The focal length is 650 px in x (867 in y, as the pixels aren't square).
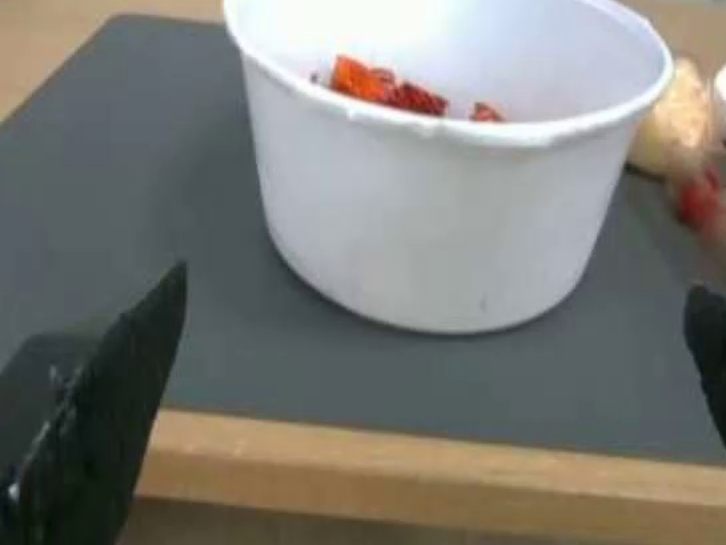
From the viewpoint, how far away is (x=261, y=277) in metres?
0.348

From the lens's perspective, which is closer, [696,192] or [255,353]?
[255,353]

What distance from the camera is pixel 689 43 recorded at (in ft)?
2.152

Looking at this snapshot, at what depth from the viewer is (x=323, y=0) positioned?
1.373 feet

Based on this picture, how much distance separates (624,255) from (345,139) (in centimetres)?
19.9

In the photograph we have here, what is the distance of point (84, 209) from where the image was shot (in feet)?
1.251

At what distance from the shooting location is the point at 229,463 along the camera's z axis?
27.0 cm

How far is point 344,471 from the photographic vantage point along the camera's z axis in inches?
10.59

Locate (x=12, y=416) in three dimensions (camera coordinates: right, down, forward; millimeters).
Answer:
(-46, 14, 86)

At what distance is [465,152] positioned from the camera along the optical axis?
261 millimetres

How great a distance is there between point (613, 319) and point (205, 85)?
33.5 cm

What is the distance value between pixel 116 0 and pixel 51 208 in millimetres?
325

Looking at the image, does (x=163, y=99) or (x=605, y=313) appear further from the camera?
(x=163, y=99)

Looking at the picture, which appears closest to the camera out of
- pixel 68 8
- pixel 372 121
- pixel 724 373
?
pixel 724 373

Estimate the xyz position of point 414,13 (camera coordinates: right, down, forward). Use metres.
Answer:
(0.035, -0.130, 0.439)

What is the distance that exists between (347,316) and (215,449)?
0.089 metres

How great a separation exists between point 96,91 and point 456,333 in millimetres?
327

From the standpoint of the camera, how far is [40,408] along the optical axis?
87mm

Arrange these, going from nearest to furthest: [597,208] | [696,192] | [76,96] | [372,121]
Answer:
[372,121] → [597,208] → [696,192] → [76,96]

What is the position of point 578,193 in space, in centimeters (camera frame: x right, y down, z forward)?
(9.9, -2.7, 29.3)

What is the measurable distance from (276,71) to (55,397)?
202 millimetres

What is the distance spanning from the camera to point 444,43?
44.0 centimetres
